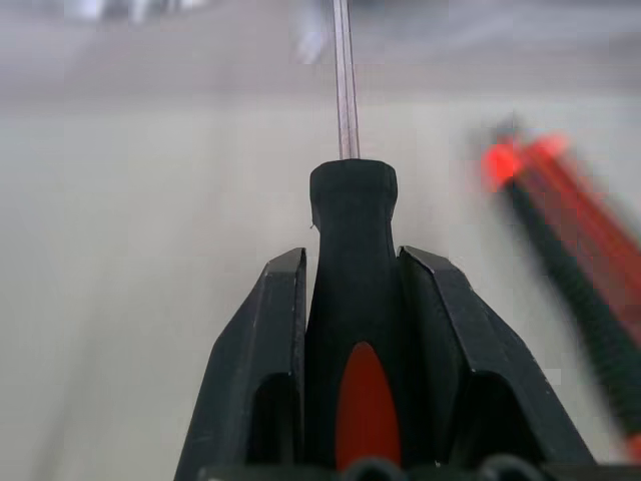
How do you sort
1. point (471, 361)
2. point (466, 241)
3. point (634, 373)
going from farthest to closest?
point (466, 241)
point (634, 373)
point (471, 361)

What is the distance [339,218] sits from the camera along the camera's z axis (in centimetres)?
9.5

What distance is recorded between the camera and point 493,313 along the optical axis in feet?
0.224

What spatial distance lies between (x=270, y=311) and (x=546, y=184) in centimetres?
12.4

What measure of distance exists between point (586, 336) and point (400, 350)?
80mm

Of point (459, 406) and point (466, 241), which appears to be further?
point (466, 241)

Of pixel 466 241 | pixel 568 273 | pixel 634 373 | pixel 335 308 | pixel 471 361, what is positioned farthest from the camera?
pixel 466 241

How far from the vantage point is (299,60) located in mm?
228

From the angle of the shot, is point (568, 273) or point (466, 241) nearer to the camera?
point (568, 273)

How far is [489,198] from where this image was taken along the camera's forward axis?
163mm

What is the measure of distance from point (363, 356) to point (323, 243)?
0.031 metres

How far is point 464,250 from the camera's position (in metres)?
0.149

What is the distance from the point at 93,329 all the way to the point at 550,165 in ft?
0.578

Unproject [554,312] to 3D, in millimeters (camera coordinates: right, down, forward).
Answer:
(82, 24, 136)

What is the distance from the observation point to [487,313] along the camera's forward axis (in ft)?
0.222

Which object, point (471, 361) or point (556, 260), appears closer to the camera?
point (471, 361)

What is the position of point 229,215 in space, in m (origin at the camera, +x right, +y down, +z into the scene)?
(-0.037, -0.011, 0.163)

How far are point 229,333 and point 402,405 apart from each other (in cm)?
3.3

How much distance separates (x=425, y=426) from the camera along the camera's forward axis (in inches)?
2.66

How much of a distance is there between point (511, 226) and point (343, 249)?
9.4 cm

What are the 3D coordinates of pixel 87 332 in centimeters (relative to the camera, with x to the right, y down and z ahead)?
(-7.9, 3.1, 13.2)

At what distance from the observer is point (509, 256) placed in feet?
0.487

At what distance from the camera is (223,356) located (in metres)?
0.064
